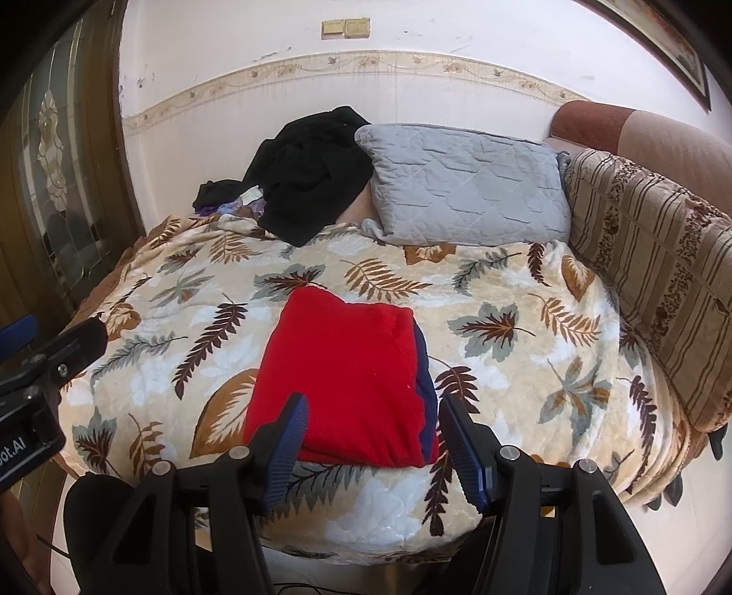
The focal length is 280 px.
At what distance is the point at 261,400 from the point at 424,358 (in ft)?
0.624

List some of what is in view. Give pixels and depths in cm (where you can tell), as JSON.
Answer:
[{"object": "striped cushion", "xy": [654, 270]}, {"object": "red garment", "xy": [348, 375], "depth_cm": 29.5}, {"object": "black clothes", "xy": [311, 179], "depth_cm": 66.7}, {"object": "pillow", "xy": [467, 188], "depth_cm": 60.2}]

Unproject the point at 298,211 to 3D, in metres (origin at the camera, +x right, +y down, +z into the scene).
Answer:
(-0.187, -0.286, 0.671)

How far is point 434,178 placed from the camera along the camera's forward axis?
0.601 m

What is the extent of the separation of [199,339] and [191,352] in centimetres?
2.9

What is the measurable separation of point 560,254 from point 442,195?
1.069ft

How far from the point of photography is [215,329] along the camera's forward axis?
1.378 feet

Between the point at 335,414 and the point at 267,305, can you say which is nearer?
the point at 335,414

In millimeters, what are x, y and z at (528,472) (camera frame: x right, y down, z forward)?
(46, 44, 65)

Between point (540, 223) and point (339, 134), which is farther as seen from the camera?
point (339, 134)

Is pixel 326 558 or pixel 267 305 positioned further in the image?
pixel 267 305

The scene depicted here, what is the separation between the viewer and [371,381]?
0.288 m

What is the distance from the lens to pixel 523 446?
27.2 centimetres

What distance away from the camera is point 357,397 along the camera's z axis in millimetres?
276

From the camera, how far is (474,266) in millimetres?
559

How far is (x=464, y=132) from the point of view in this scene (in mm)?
600

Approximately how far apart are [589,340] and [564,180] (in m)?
0.512

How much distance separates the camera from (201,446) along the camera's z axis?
0.877 feet
